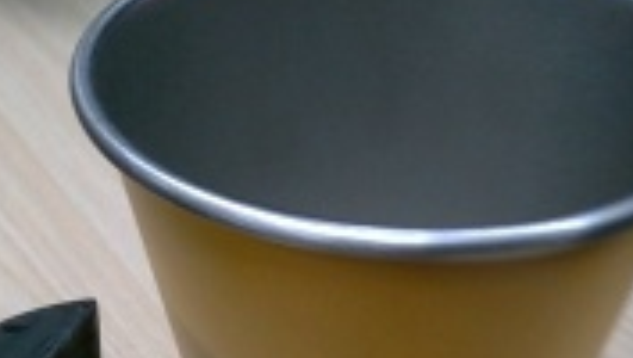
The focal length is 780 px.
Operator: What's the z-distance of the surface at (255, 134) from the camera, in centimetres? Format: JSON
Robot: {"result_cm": 14.8}
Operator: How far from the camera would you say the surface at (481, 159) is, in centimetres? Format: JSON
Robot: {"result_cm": 15.0}
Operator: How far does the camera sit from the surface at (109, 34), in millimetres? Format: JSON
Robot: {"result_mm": 114}
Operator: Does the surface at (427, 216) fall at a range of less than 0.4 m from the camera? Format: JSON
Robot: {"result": true}
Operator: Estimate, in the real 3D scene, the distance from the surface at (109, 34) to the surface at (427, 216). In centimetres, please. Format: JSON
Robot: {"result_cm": 7.5}
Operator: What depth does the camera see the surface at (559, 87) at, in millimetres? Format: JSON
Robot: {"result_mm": 134}
